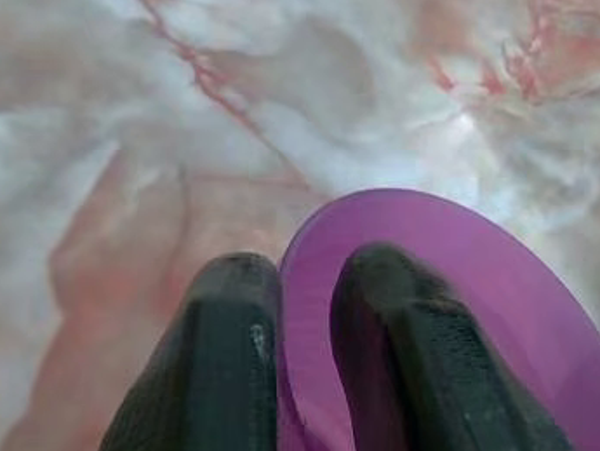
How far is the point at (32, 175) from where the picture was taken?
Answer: It's 22.3 centimetres away.
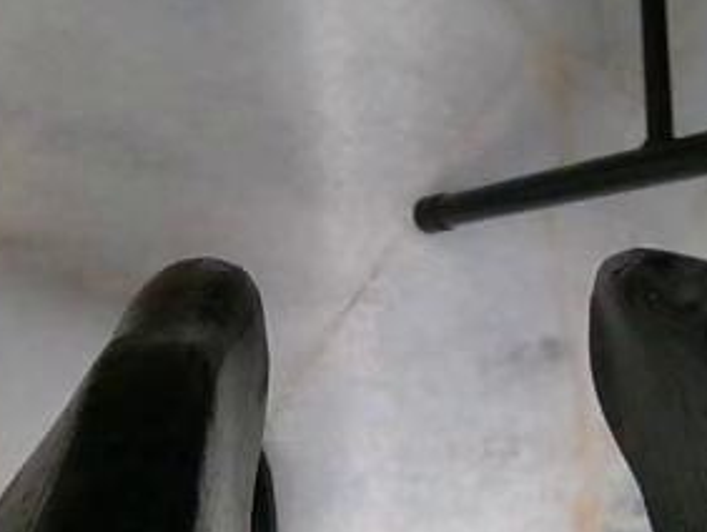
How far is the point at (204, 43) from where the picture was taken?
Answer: It's 66.0 centimetres away.
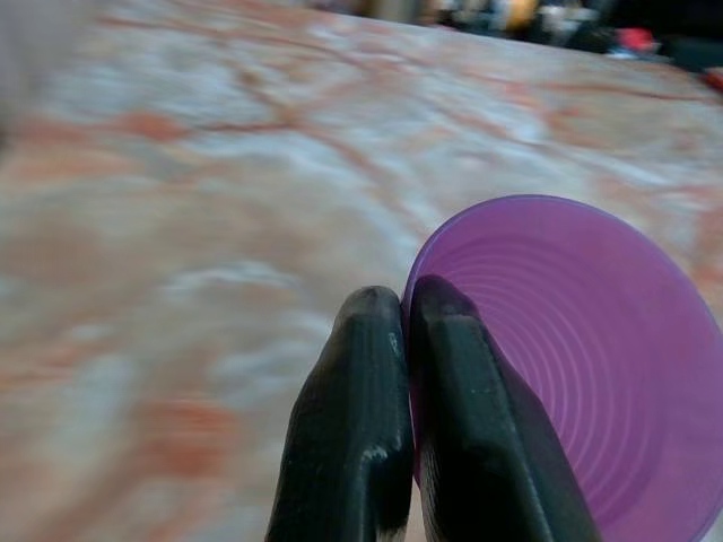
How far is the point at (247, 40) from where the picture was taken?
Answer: It's 53.3 centimetres away.
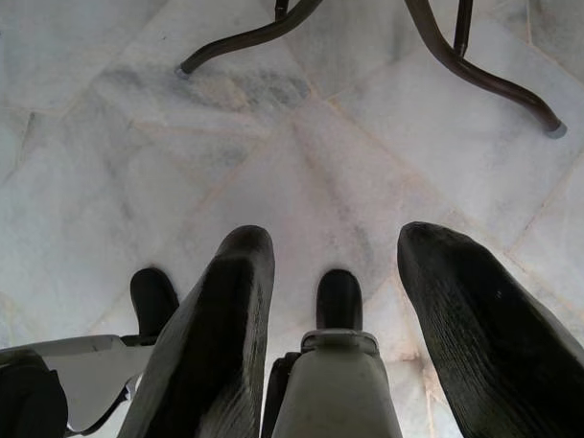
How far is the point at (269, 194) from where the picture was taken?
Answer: It's 66.4 centimetres away.
